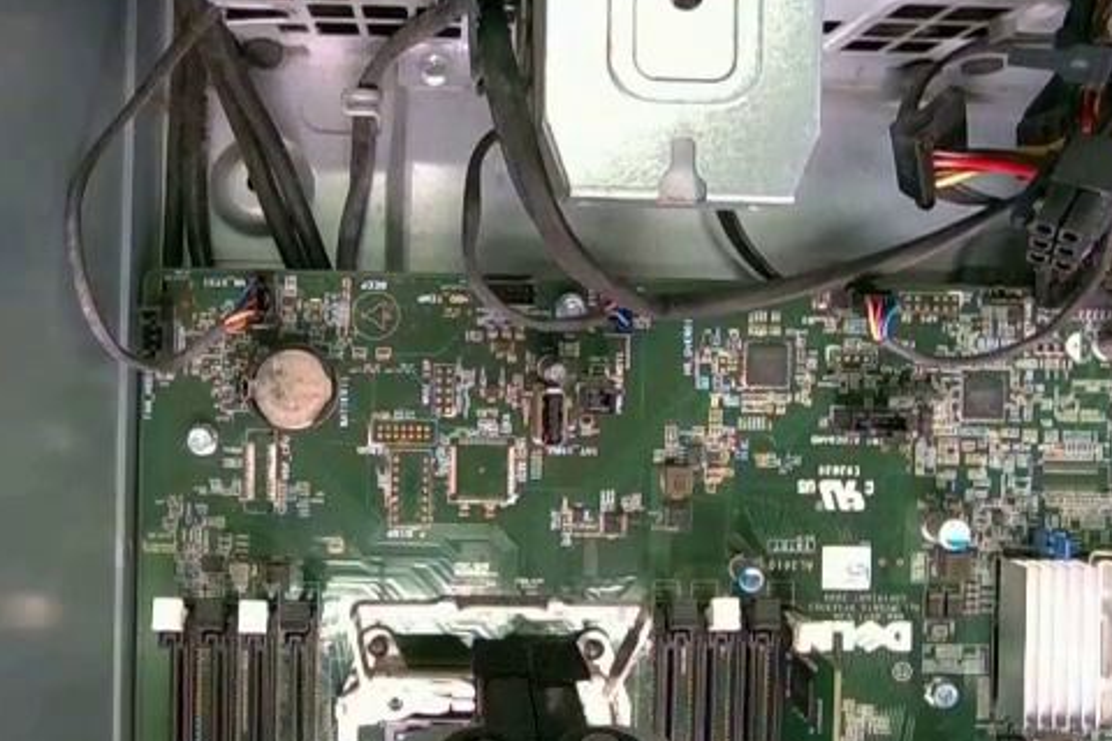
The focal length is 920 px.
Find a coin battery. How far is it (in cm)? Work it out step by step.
Location: (290, 385)
Edges: (264, 358), (321, 416)
Size in the image = sqrt((321 - 264)^2 + (416 - 358)^2) = 81 px
Physical size ≈ 2.0 cm
Depth = focal length * physical size / size in the image = 920 * 2.0 / 81 = 22.7 cm
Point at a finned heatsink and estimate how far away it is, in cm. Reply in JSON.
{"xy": [1096, 642], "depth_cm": 23.1}
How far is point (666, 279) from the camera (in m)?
0.239
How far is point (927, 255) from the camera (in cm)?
22.6
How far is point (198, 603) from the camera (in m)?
0.220
